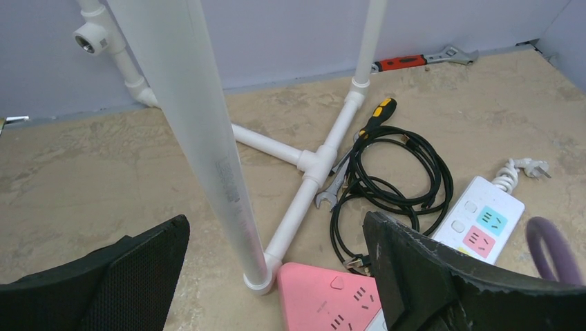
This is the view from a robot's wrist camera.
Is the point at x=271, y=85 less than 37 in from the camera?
yes
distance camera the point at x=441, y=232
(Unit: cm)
about 39.8 cm
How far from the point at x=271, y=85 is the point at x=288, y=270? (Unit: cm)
about 38.8 cm
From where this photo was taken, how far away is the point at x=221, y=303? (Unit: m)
about 0.368 m
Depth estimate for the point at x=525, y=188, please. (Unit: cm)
about 47.6 cm
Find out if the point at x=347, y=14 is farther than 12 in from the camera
yes
